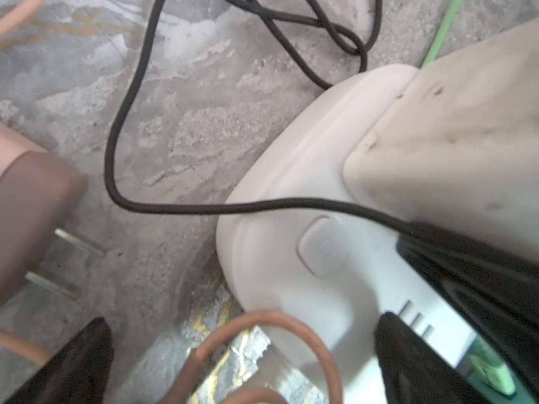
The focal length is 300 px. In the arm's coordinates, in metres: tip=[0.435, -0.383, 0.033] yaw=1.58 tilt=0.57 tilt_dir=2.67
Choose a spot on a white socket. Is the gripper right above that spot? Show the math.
White socket: pixel (276, 256)
Spot straight below the gripper: (226, 303)
Gap right in the image: about 0.007 m
Gap up in the image: about 0.024 m
Image right, in the arm's axes = (cos(yaw), sin(yaw)) = (cos(1.58), sin(1.58)) = (-0.009, 1.000)
Image up, in the arm's axes = (-sin(yaw), cos(yaw)) = (-1.000, -0.009)
Move = gap right * image right + gap up * image up = 0.007 * (-0.009, 1.000) + 0.024 * (-1.000, -0.009) = (-0.024, 0.007) m
Goal = tip + move = (0.435, -0.383) + (-0.024, 0.007) = (0.411, -0.376) m
Length of the move = sqrt((-0.024)^2 + 0.007^2) = 0.025 m
Lined up (within 0.02 m)? 0.025 >= 0.02, so no
